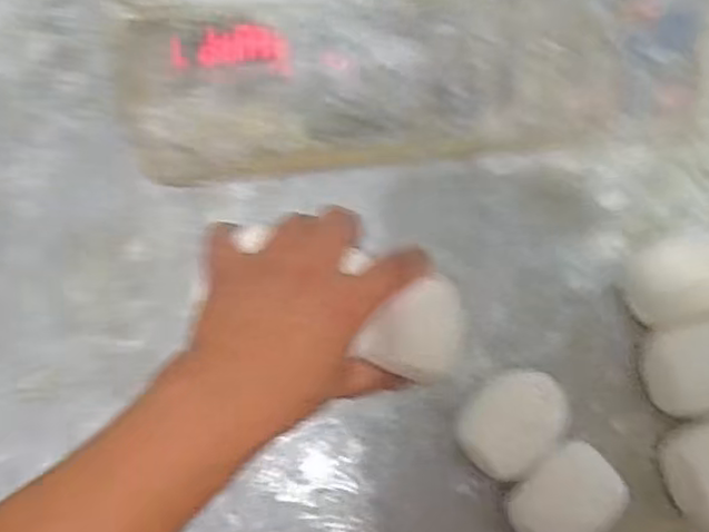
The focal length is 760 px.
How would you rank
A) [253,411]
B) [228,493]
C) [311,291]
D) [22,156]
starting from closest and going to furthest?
[253,411] < [311,291] < [228,493] < [22,156]

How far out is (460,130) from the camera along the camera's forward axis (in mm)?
447

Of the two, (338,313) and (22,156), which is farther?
(22,156)

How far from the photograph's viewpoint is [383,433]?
43.2 cm

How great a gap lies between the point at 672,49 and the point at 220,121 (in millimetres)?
254

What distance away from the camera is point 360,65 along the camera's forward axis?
431mm

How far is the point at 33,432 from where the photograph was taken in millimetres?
446

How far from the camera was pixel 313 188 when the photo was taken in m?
0.458

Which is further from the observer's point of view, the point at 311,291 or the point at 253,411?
the point at 311,291

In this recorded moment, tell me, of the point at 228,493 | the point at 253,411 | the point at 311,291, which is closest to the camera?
the point at 253,411

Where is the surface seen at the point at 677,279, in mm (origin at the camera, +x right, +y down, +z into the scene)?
(181, 8, 416)

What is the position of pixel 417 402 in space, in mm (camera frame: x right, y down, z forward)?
(37, 80, 433)

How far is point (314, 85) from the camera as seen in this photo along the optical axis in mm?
436

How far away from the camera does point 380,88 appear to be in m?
0.437

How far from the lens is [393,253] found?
41.6 cm

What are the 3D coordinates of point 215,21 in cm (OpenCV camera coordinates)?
(-7.0, -12.2, 41.9)

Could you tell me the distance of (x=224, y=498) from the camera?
430 mm

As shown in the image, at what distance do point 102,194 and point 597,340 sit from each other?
302 millimetres

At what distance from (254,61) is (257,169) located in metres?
0.059

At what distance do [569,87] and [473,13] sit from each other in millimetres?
69

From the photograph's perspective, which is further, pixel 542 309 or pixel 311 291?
pixel 542 309

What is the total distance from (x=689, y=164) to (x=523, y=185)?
101mm

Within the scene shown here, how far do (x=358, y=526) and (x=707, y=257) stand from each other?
0.807 feet
